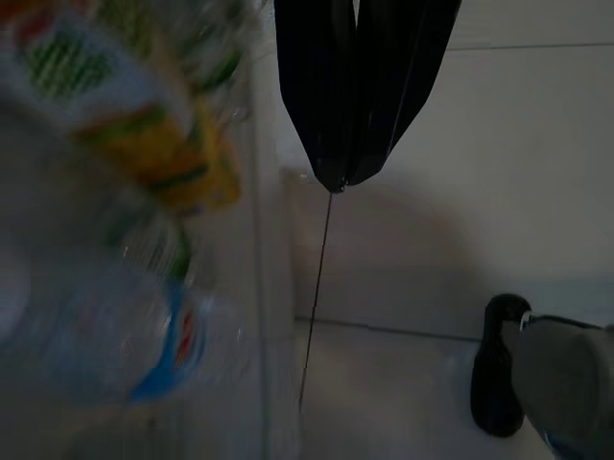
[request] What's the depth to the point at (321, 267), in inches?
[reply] 25.2 in
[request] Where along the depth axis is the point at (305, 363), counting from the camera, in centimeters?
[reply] 60.6 cm
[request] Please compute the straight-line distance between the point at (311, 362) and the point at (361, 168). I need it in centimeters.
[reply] 56.4 cm
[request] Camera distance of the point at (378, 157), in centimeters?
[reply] 8.4 cm
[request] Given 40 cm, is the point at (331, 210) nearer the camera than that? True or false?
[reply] false
